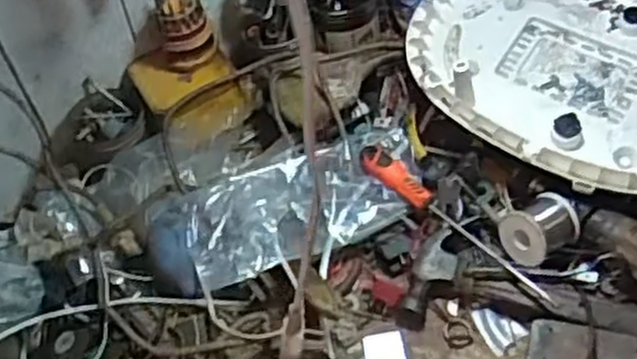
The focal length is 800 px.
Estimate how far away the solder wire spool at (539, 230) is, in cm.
71.3
